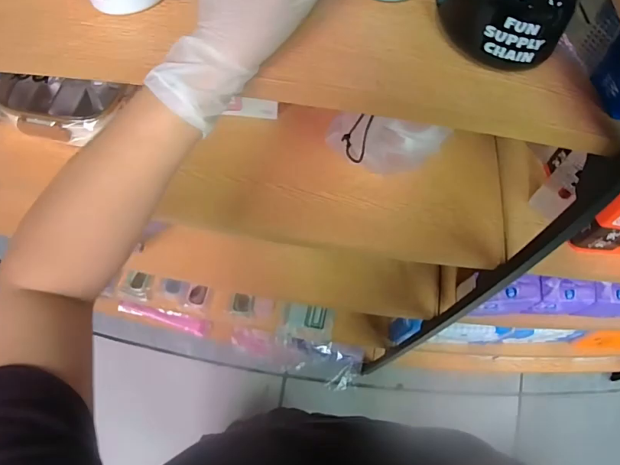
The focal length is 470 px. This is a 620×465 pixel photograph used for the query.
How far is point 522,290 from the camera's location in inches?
30.11

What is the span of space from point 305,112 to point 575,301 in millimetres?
604

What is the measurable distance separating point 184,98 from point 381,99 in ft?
0.491

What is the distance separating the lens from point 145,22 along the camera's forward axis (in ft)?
1.185

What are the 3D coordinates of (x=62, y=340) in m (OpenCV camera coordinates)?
(-0.153, 0.073, 0.262)

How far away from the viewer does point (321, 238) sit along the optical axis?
0.600 m

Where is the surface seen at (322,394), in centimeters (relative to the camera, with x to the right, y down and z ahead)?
(4.2, 46.0, 128.3)

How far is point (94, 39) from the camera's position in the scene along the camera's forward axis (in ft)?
1.168

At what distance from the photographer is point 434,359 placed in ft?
4.516

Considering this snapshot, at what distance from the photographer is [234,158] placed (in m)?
0.639

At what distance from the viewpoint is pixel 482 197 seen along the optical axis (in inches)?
24.60

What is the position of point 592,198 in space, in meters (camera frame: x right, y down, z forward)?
(0.282, -0.023, 0.406)

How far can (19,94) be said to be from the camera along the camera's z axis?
0.596 metres

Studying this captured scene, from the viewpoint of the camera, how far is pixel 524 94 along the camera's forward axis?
0.347m

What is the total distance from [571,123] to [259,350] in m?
1.070

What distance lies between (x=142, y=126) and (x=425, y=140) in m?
0.365
